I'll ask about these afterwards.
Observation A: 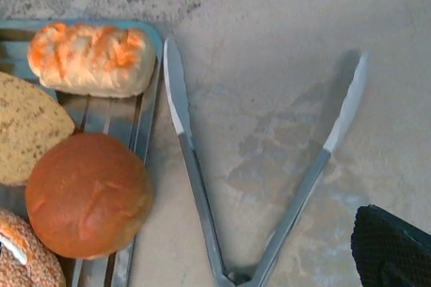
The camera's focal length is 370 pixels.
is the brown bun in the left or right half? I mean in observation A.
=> left
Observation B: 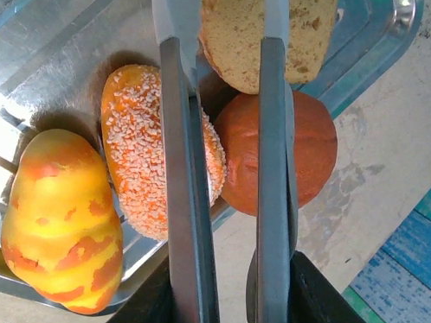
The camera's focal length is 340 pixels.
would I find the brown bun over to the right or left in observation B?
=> right
